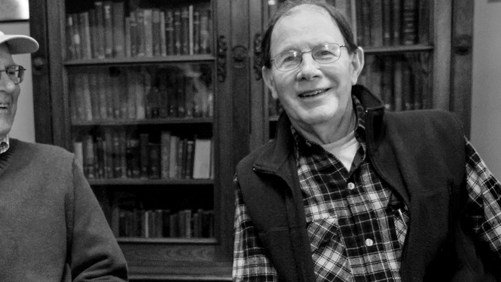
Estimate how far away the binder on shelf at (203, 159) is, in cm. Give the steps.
Edges: (202, 139), (201, 178)
Physical span: about 17.4 cm
Span in pixels = sqrt((202 - 201)^2 + (178 - 139)^2) = 39 px
Focal length: about 600 px
Depth = focal length * physical span / span in pixels = 600 * 17.4 / 39 = 267.7 cm
